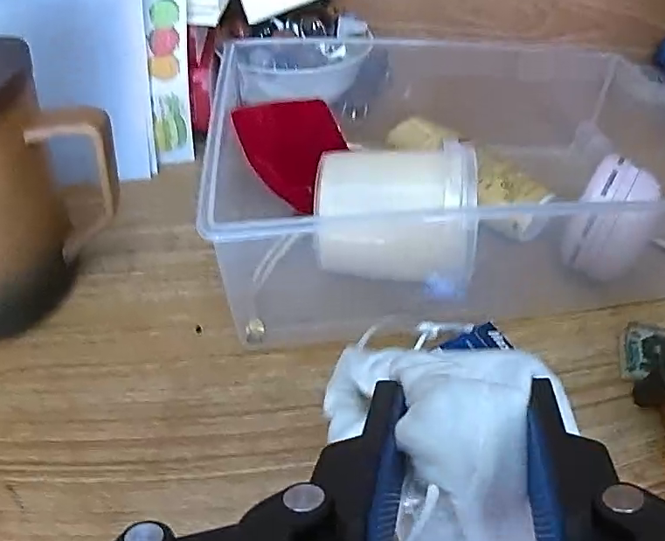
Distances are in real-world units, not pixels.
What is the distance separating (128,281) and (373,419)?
0.188 metres

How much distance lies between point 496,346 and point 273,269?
0.104 metres

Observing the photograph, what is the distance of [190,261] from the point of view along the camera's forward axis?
0.883ft

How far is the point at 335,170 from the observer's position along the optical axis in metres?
0.220

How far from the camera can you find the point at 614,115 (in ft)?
1.039

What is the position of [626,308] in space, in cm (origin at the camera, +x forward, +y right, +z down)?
(25.2, 15.4, 2.1)

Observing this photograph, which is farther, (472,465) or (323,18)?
(323,18)

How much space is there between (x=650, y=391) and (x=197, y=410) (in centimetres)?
19.1

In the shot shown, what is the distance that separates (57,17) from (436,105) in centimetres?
23.8

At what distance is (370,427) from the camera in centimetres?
10.8

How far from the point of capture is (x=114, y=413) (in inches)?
8.21

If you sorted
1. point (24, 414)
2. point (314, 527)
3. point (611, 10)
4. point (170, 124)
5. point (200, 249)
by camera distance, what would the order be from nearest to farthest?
point (314, 527) → point (24, 414) → point (200, 249) → point (170, 124) → point (611, 10)

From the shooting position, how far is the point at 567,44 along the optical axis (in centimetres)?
41.3

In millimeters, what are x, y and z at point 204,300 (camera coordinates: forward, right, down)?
(253, -62, 14)

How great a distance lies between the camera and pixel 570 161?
1.128 feet

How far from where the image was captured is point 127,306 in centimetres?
24.8

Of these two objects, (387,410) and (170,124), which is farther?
(170,124)

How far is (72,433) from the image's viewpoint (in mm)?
200

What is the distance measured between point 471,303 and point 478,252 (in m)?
0.036

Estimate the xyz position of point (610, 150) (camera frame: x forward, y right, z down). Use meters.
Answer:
(0.328, 0.188, -0.084)

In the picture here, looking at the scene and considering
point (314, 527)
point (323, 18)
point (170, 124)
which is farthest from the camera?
point (323, 18)

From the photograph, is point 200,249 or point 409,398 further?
point 200,249
